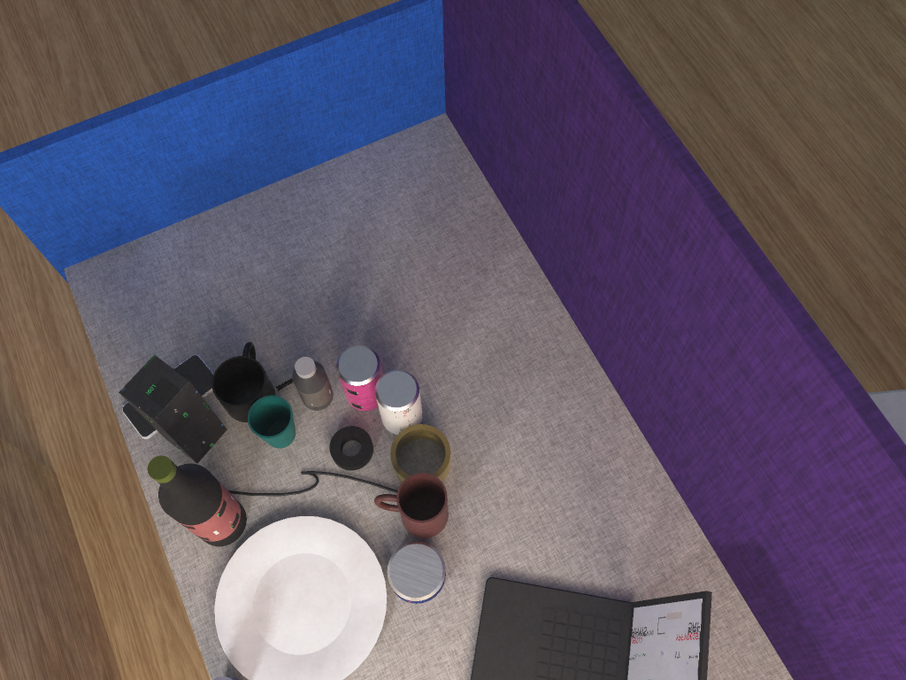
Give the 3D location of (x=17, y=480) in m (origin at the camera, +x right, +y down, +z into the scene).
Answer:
(-0.953, 0.307, 1.922)

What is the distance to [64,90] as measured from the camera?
269.2 centimetres

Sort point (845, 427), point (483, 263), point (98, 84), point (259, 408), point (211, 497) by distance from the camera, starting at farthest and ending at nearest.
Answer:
point (98, 84), point (483, 263), point (259, 408), point (211, 497), point (845, 427)

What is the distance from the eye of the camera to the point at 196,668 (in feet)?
6.598

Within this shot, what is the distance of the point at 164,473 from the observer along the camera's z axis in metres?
1.065

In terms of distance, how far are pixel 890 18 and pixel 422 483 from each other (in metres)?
2.392

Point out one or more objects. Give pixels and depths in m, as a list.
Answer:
- can [416, 572]: 1.274 m
- bottle [312, 383]: 1.326 m

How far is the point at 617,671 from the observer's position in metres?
1.238

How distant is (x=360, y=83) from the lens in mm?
1475

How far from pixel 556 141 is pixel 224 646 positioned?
852 millimetres

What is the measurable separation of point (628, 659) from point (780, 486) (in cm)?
37.8

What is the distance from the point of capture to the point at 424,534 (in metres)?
1.302

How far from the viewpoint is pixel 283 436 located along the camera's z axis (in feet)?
4.361

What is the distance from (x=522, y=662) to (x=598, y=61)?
814 millimetres

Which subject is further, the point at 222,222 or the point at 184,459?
the point at 222,222

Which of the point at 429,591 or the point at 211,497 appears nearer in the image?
the point at 211,497

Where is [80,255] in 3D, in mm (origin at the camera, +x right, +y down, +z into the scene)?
(-643, -146, 1515)

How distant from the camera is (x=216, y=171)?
58.80 inches
